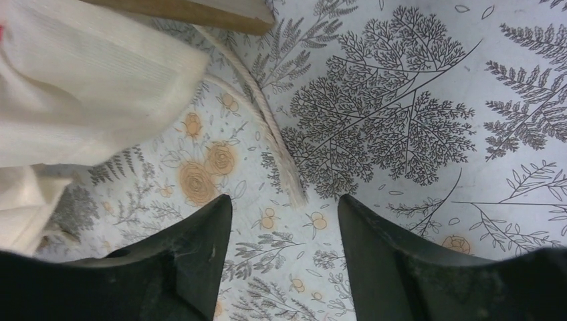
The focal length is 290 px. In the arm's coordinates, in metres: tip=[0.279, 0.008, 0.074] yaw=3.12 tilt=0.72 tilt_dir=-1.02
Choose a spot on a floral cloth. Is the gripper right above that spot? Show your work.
Floral cloth: pixel (416, 89)
Spot straight below the gripper: (326, 164)
Offset right in the image ≈ 0.055 m
Offset up in the image ≈ 0.053 m
Image right, in the arm's axes = (cos(yaw), sin(yaw)) = (cos(3.12), sin(3.12)) = (-1.000, 0.022)
Image up, in the arm's axes = (-sin(yaw), cos(yaw)) = (-0.022, -1.000)
Move = offset right * image right + offset up * image up = 0.055 * (-1.000, 0.022) + 0.053 * (-0.022, -1.000) = (-0.056, -0.052) m
New position = tip + move = (0.279, 0.008) + (-0.056, -0.052) = (0.223, -0.044) m
Distance to move = sqrt((-0.056)^2 + (-0.052)^2) = 0.076 m
Lined up (within 0.02 m)? 0.076 >= 0.02, so no
